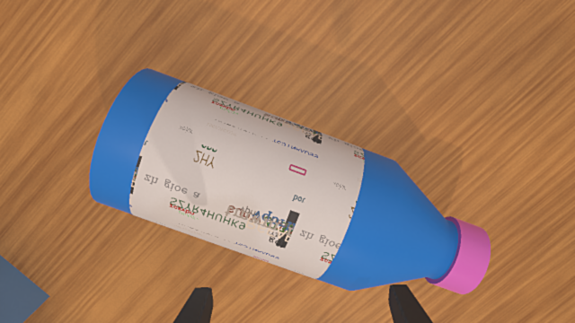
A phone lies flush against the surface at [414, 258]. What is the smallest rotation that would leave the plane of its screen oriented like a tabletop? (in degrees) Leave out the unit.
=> 28
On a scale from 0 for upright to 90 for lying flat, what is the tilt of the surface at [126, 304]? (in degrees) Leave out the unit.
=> 90
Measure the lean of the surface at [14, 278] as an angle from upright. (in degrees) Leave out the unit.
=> 0
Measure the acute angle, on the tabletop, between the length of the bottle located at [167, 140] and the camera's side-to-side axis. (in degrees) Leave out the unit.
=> 20
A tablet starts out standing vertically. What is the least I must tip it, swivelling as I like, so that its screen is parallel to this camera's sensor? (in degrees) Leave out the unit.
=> 75
